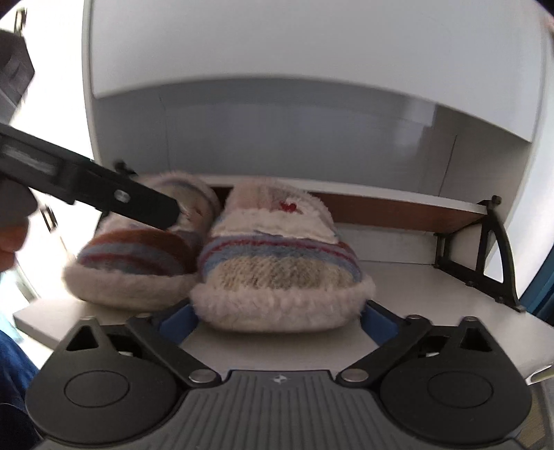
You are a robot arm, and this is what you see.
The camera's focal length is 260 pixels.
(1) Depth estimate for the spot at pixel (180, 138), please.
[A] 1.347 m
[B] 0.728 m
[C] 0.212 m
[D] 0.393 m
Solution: D
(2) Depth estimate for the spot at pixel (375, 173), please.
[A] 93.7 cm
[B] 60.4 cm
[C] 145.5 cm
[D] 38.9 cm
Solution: D
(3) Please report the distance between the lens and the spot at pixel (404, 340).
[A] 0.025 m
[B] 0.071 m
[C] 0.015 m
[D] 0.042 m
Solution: B
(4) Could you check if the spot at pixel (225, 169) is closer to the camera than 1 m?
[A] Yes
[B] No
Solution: A
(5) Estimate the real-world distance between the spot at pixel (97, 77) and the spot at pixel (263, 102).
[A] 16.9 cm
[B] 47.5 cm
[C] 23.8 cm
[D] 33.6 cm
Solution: C
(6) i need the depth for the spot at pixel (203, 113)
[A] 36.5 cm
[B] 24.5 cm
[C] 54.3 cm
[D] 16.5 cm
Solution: A
